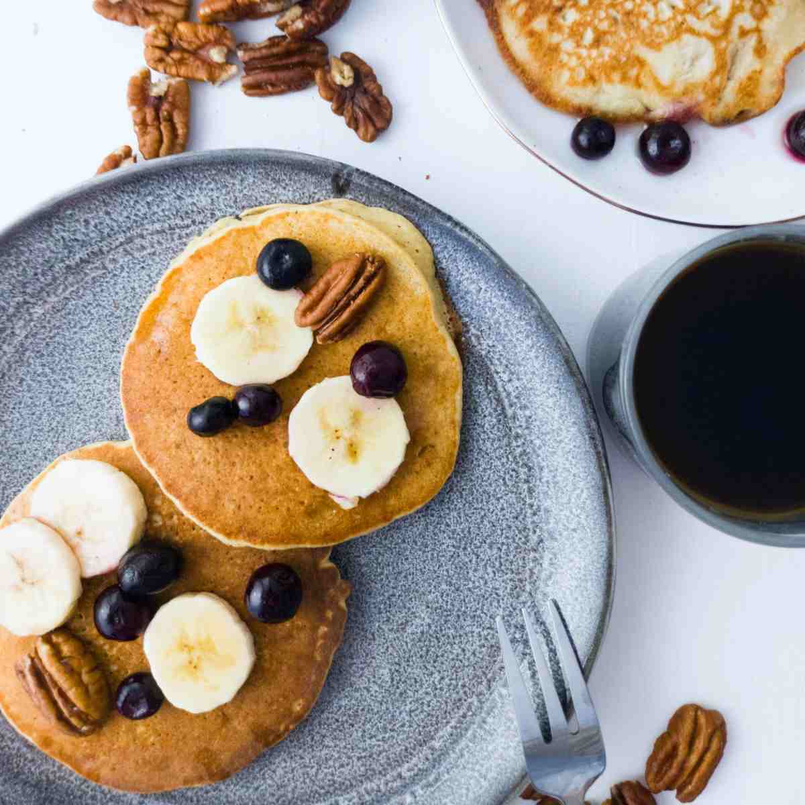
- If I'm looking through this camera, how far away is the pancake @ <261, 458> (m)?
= 0.331
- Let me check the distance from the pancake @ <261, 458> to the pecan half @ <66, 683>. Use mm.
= 80
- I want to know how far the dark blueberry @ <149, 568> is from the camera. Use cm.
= 32.4
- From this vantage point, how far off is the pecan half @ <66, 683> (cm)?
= 32.9
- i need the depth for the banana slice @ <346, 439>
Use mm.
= 324
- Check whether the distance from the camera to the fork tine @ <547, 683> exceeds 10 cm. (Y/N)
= Y
